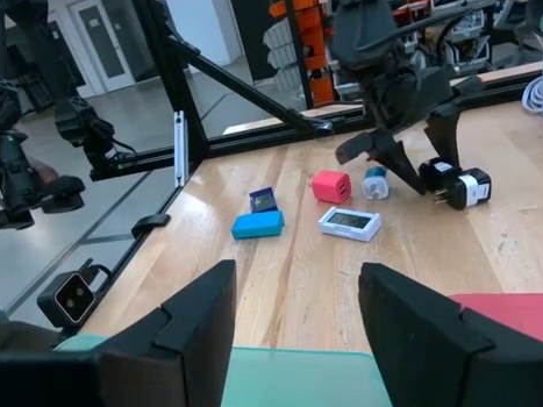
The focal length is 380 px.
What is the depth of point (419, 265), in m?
0.354
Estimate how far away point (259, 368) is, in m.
0.244
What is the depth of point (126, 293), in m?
0.447
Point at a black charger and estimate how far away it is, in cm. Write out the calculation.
Pixel: (465, 191)
Edges: (458, 176), (468, 206)
Size in pixels = √((468 − 458)² + (206 − 176)²) = 32 px
Physical size ≈ 3.3 cm
Distance from the camera = focal length × physical size / size in pixels = 380 × 3.3 / 32 = 39.2 cm
